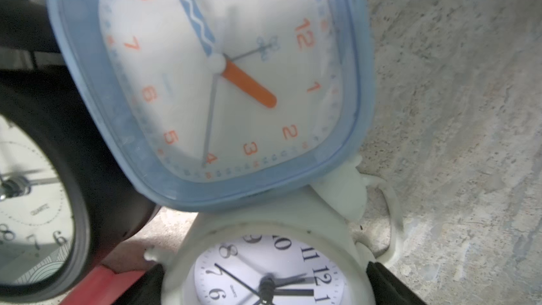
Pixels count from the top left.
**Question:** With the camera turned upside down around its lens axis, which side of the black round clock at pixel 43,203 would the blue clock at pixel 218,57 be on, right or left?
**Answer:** left

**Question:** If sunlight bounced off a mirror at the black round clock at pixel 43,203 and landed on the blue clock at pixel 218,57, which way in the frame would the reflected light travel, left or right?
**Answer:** right

